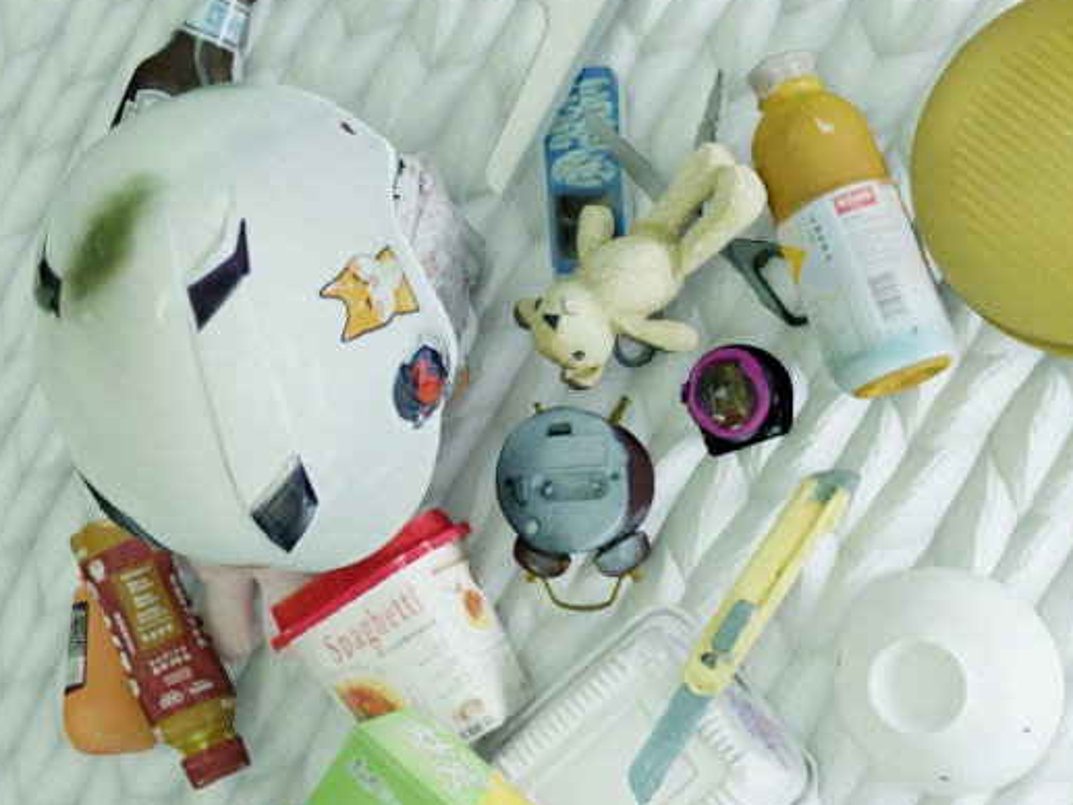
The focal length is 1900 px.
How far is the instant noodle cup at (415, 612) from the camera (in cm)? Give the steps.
Edges: (271, 645), (466, 529)
True span ≈ 13.1 cm
Span in the image = √((466 − 271)² + (645 − 529)²) = 227 px
Depth = focal length × true span / span in the image = 1900 × 13.1 / 227 = 109.6 cm
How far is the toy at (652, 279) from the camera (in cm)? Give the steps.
Edges: (730, 152), (564, 384)
True span ≈ 15.6 cm
Span in the image = √((730 − 564)² + (384 − 152)²) = 285 px
Depth = focal length × true span / span in the image = 1900 × 15.6 / 285 = 104.0 cm
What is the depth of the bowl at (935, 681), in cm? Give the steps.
Edges: (834, 681), (1065, 681)
True span ≈ 11.8 cm
Span in the image = 1065 − 834 = 231 px
Depth = focal length × true span / span in the image = 1900 × 11.8 / 231 = 97.1 cm
